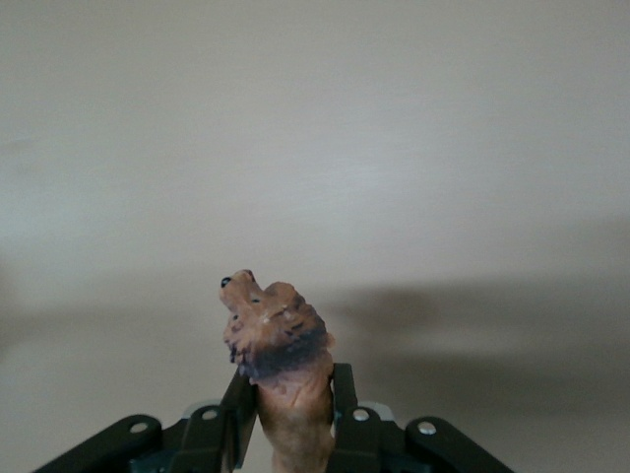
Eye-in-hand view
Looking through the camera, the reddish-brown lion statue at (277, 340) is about 127 mm away.
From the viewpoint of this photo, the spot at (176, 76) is 285 mm away.
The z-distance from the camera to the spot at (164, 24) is 285 mm.
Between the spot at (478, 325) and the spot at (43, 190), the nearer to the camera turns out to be the spot at (478, 325).
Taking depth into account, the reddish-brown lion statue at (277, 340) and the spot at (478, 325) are 173 mm apart.
